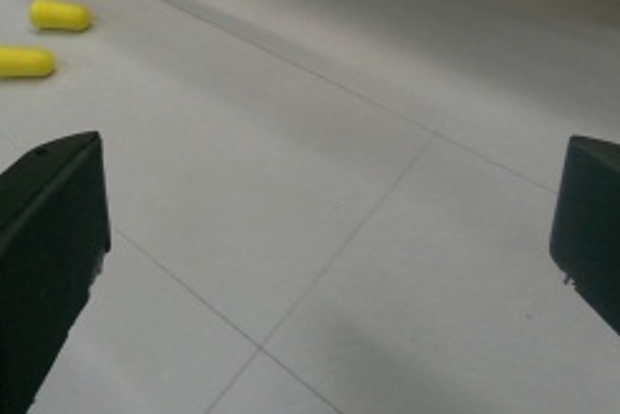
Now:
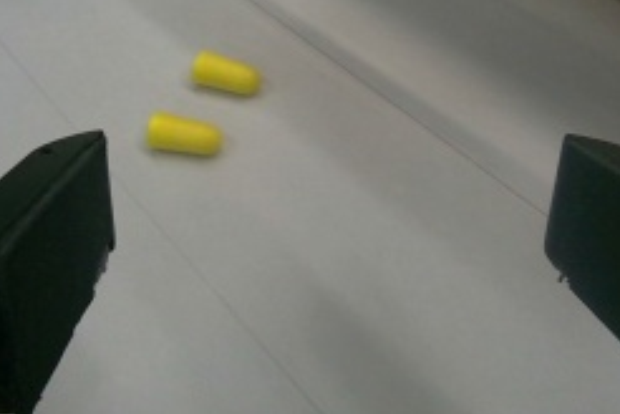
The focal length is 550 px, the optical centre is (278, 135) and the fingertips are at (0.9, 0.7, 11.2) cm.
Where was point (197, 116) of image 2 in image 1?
[31, 45]
